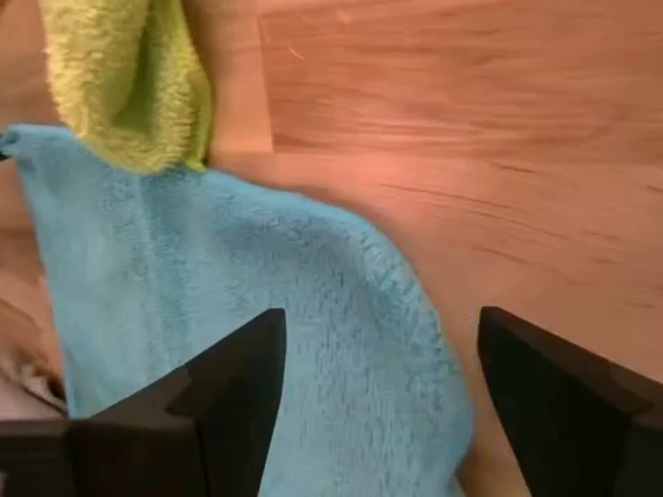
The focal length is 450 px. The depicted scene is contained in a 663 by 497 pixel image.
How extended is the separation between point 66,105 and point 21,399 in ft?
1.059

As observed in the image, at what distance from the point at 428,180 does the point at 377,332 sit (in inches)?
1.87

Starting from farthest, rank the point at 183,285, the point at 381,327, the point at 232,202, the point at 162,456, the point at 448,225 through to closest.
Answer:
the point at 183,285 → the point at 232,202 → the point at 381,327 → the point at 448,225 → the point at 162,456

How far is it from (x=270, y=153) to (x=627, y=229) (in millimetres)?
97

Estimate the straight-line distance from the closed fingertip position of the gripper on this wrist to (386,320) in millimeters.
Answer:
18

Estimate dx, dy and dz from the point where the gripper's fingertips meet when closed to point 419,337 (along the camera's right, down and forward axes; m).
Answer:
(0.010, 0.005, 0.013)

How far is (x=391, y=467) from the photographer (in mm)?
143

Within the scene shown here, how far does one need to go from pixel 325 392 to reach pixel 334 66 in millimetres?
103

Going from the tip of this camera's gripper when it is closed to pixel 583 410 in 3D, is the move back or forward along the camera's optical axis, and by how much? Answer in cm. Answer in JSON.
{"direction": "back", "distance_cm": 4.3}

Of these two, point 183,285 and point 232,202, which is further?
point 183,285

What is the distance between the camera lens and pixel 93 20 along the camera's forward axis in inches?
4.78

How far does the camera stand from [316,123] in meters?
0.123

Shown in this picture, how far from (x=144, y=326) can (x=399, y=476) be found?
0.488 ft

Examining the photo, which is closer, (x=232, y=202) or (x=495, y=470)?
(x=495, y=470)

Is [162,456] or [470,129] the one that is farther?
[470,129]

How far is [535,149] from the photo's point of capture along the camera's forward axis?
0.091 metres

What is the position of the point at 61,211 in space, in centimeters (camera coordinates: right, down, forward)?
(-14.8, -2.0, 25.0)

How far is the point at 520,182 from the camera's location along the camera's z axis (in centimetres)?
9.5

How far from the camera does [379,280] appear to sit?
0.123 m

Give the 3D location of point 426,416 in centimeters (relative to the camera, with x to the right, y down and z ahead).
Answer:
(2.7, 4.8, 12.8)

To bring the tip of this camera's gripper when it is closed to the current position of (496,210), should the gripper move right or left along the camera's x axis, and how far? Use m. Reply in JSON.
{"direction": "right", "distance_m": 0.023}

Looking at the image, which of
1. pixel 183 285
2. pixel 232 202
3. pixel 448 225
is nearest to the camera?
pixel 448 225

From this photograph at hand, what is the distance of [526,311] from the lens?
0.336 ft

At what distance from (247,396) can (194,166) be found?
4.04 inches

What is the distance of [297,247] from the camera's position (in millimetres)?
140

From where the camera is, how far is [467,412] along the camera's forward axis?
4.73 inches

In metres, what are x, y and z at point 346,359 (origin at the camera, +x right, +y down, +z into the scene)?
(0.005, 0.035, 0.142)
